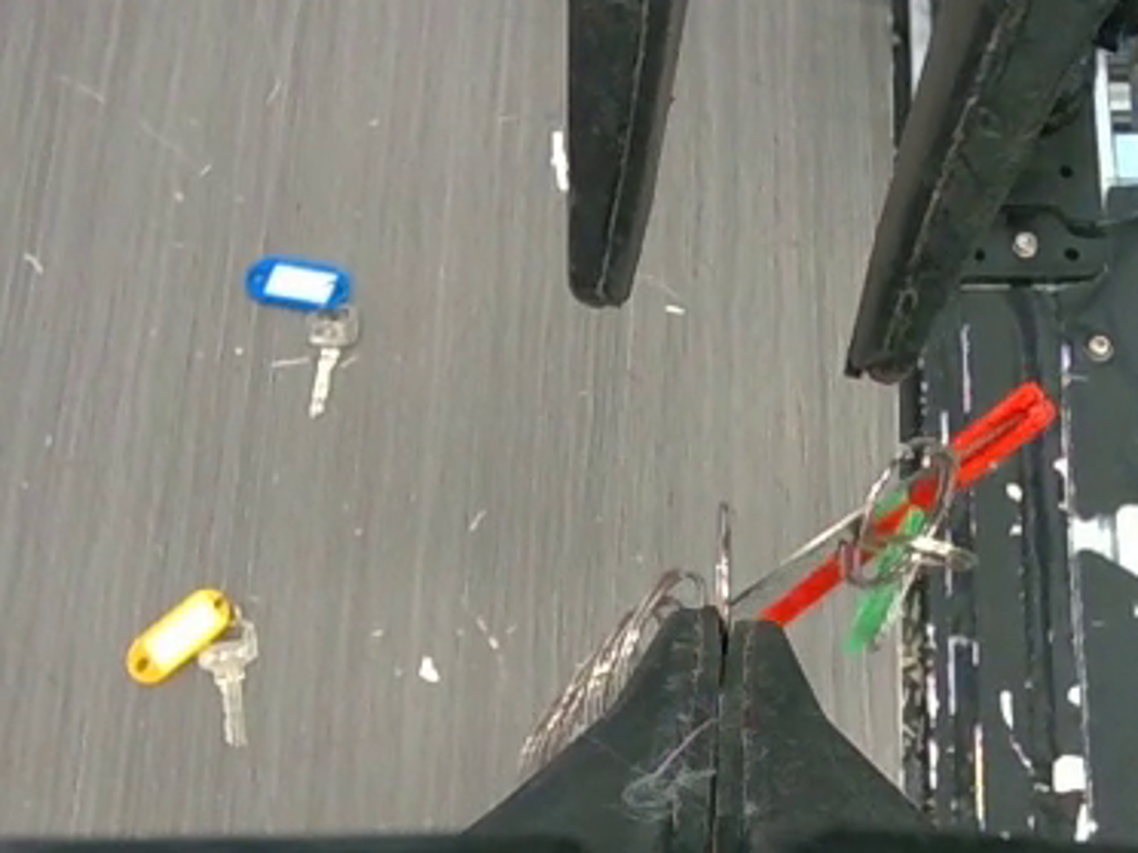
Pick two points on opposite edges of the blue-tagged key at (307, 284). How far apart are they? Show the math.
Real size ≈ 4.8 cm
Edge pixels: (246, 276), (349, 291)
Size in pixels = √((349 − 246)² + (291 − 276)²) = 104 px
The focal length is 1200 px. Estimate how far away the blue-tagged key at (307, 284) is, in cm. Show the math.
Distance from the camera = focal length × real size ÷ size in pixels = 1200 × 4.8 ÷ 104 = 55.4 cm
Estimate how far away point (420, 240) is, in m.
0.54
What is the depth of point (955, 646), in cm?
47.5
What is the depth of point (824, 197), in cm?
53.2
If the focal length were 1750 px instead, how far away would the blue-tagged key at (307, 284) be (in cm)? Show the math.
Distance from the camera = focal length × real size ÷ size in pixels = 1750 × 4.8 ÷ 104 = 80.8 cm
